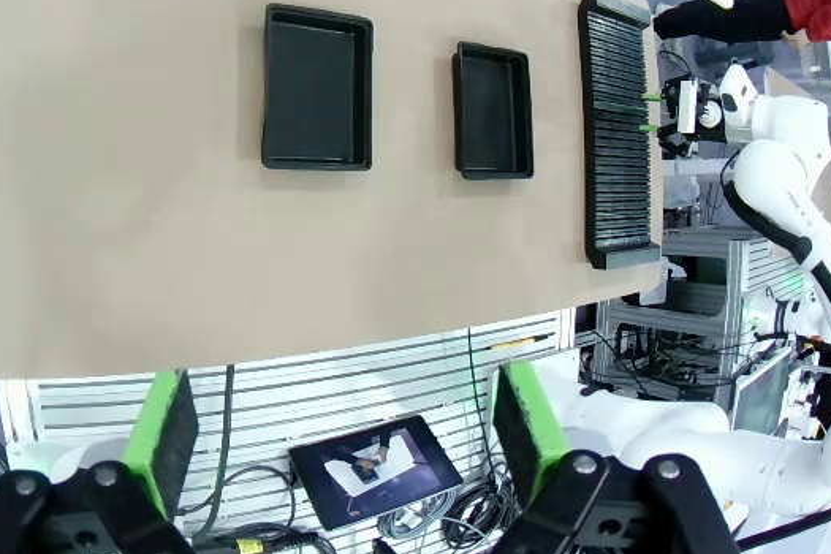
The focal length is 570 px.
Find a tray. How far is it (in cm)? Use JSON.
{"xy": [318, 51], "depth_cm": 67.9}
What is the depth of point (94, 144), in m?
0.560
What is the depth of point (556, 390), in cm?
96.8
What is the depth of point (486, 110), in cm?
80.5
